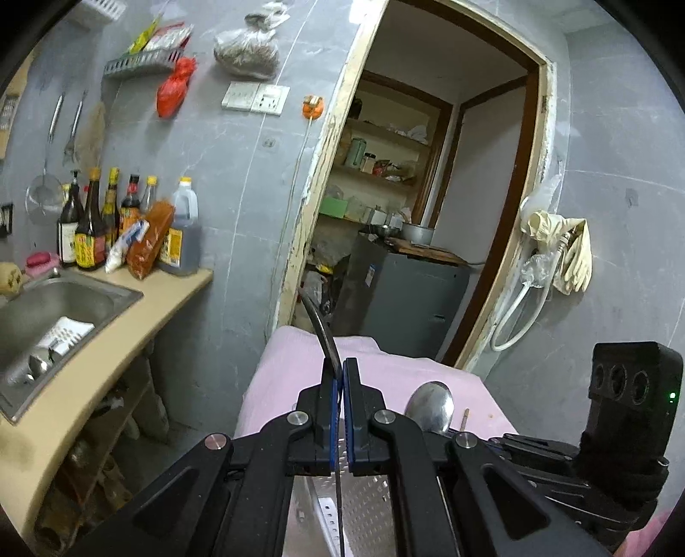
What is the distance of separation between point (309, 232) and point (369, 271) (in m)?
0.585

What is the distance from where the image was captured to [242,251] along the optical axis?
26.90 inches

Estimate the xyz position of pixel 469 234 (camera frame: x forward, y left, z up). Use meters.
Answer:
(1.316, -0.728, 0.362)

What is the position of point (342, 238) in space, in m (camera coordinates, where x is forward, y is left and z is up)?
(2.015, -0.028, 0.470)

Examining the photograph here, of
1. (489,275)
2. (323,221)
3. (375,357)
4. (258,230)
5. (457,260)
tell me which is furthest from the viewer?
(323,221)

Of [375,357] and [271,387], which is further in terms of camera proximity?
[375,357]

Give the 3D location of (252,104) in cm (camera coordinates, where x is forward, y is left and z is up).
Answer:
(52.1, 22.4, 50.6)

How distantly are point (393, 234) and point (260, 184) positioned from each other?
37.11 inches

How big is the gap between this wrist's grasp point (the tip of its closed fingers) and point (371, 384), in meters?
0.320

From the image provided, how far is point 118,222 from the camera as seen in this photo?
0.536 meters

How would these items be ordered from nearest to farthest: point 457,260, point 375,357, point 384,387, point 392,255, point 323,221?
point 384,387 < point 375,357 < point 392,255 < point 457,260 < point 323,221

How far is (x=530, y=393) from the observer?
68.6cm

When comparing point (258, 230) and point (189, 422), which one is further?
point (189, 422)

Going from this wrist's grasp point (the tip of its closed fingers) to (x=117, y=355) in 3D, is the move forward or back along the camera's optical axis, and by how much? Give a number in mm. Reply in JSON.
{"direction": "forward", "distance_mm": 160}

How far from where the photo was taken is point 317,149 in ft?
1.984

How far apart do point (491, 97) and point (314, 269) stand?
1773mm

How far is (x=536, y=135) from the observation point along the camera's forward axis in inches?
24.61

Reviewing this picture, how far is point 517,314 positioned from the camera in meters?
0.812

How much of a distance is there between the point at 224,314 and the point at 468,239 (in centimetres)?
126.8

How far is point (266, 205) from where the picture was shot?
644mm

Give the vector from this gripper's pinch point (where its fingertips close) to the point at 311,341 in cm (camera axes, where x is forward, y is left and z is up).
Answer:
(35.9, 5.1, -4.5)

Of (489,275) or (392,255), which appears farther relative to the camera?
(392,255)

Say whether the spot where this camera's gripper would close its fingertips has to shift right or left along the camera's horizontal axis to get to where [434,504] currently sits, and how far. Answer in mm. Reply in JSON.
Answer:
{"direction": "right", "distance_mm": 22}

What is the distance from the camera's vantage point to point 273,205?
64.7 centimetres

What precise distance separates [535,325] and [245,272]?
3.196 feet

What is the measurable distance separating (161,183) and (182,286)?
326mm

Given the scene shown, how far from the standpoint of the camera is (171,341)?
2.481 feet
